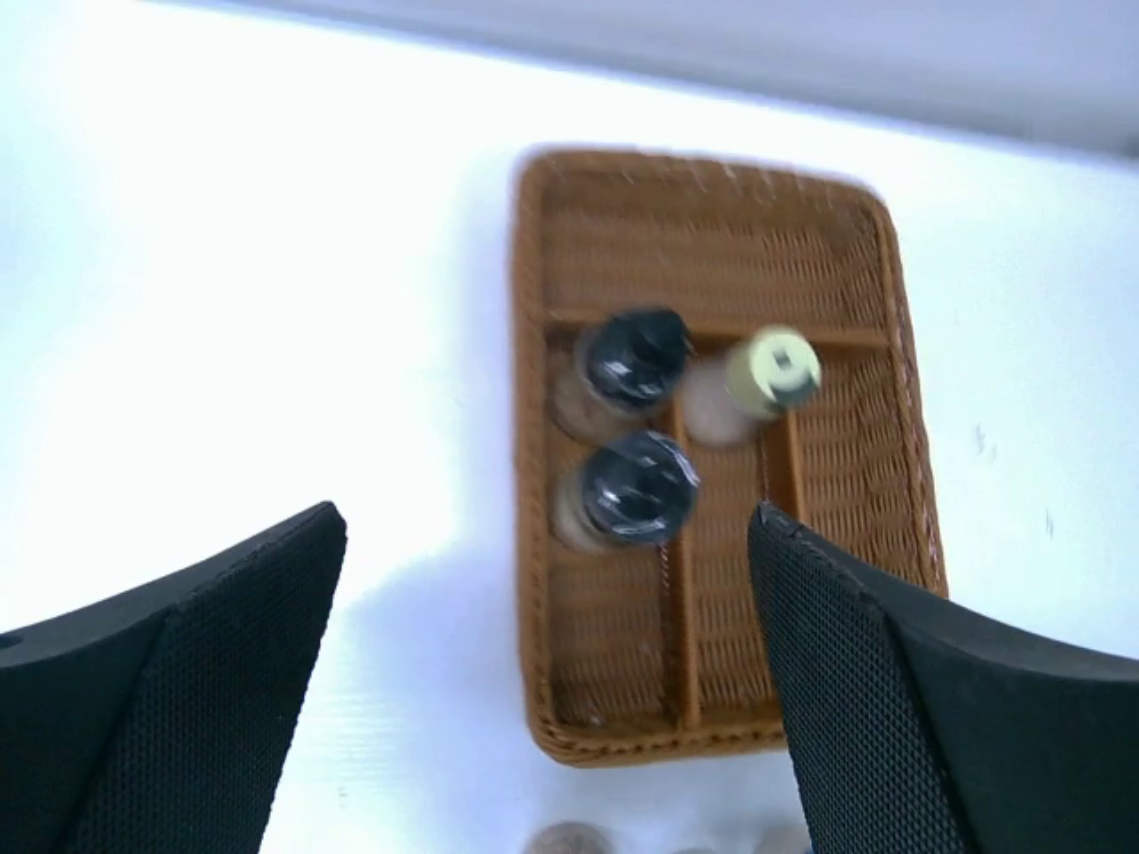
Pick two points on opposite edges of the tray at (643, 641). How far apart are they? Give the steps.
True size ≈ 40.1 cm
Edge pixels: (724, 164), (735, 751)
Size in the image = √((735 - 724)² + (751 - 164)²) = 587 px
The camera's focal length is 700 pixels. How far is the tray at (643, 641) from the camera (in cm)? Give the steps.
Distance = focal length · true size / size in the image = 700 · 40.1 / 587 = 47.8 cm
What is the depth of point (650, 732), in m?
0.420
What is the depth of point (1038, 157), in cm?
67.9
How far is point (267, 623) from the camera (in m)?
0.112
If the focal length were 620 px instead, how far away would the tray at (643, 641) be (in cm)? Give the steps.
Distance = focal length · true size / size in the image = 620 · 40.1 / 587 = 42.4 cm
